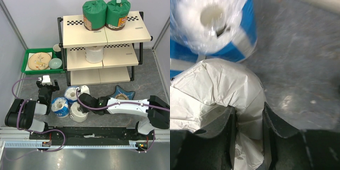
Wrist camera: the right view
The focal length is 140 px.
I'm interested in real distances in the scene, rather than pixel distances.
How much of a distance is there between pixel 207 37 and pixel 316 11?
0.747ft

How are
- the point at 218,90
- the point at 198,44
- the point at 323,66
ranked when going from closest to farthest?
the point at 218,90
the point at 198,44
the point at 323,66

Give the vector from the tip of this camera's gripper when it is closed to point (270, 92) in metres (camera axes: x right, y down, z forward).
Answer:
(0.038, -0.006, 0.140)

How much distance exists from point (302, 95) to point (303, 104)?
2.0 centimetres

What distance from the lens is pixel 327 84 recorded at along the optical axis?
0.910ft

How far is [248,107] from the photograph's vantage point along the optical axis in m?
0.122

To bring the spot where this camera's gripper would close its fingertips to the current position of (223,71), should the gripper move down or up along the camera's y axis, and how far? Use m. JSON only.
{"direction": "up", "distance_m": 0.033}

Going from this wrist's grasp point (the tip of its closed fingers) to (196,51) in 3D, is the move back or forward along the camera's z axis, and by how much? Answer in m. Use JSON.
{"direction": "forward", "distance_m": 0.021}

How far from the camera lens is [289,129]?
0.076 m

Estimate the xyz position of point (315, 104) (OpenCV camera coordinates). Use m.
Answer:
(0.122, 0.039, 0.282)

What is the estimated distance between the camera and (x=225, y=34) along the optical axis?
0.488 feet

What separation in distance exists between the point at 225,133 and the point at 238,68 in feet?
0.232

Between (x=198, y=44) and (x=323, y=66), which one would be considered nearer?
(x=198, y=44)

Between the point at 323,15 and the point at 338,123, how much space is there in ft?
0.704

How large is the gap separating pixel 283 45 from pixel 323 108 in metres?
0.152

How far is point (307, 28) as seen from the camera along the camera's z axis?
27.5 cm

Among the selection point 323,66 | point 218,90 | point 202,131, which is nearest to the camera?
point 202,131

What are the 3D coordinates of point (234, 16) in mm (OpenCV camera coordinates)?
(-25, -82, 163)

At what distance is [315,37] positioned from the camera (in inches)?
10.80

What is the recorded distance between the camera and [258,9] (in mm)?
281

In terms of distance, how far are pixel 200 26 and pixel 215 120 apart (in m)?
0.148

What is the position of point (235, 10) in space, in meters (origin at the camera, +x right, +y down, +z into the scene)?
(-0.023, -0.089, 0.163)

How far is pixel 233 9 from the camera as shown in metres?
0.163

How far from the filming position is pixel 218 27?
140mm

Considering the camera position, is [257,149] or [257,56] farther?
[257,56]

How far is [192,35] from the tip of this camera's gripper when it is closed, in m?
0.108

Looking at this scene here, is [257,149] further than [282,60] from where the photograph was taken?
No
